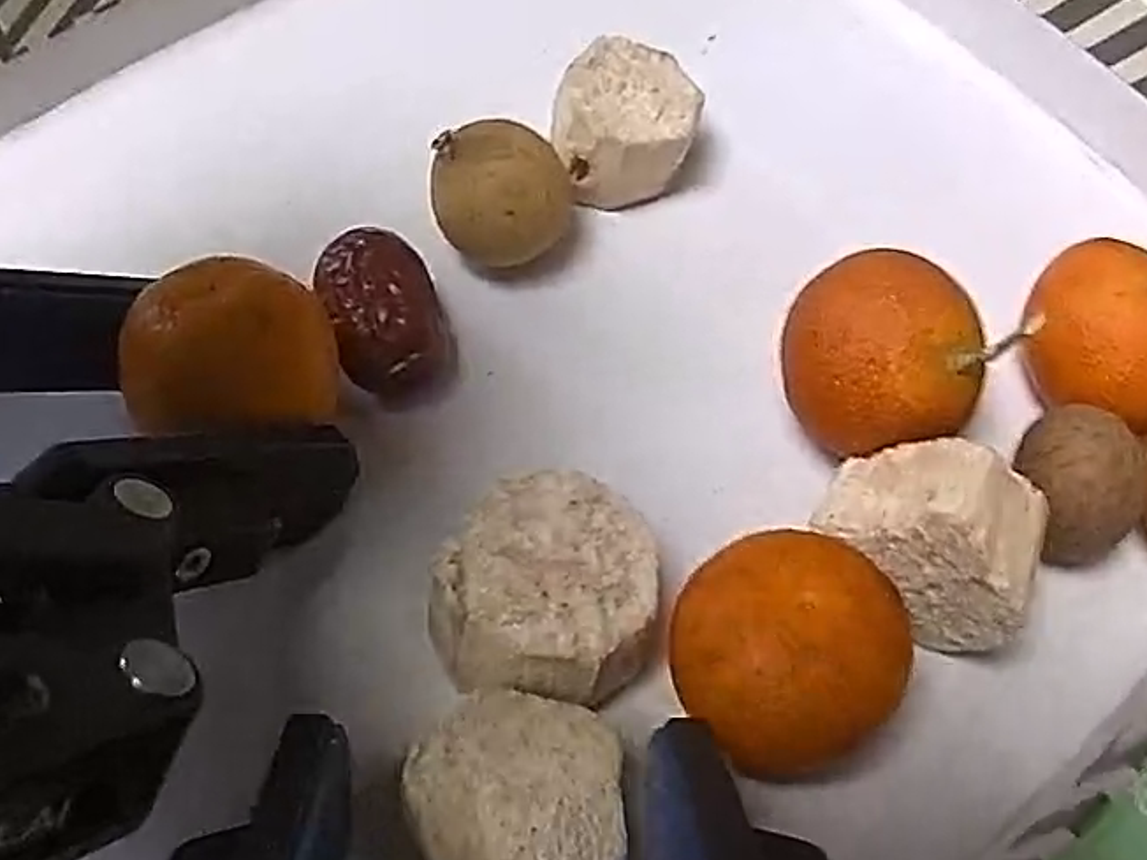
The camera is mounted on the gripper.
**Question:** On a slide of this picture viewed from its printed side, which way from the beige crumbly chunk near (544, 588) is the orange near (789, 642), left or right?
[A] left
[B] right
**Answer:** [B] right

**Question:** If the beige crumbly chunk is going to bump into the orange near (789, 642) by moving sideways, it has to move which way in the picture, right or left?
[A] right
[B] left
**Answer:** [A] right

